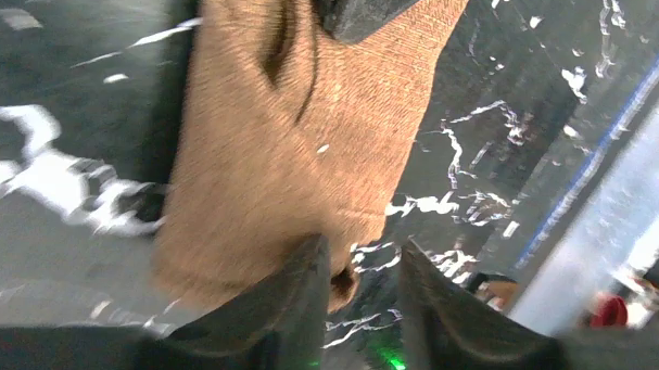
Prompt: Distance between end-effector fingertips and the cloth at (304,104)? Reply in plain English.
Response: Measured at the fingertips, my distance to the cloth at (304,104) is 4.8 cm.

